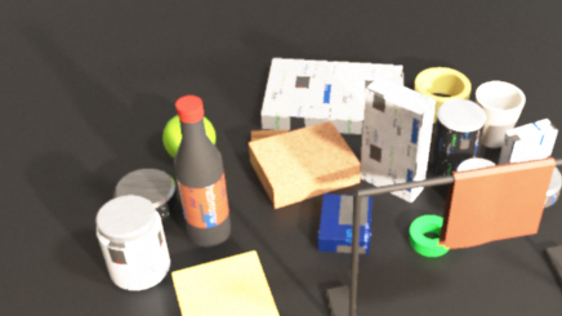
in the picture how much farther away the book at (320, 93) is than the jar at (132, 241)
Close to 313 mm.

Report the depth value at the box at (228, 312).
It's roughly 921 mm from the lens.

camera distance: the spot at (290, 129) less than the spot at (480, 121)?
no

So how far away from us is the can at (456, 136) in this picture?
Looks like 1050 mm.

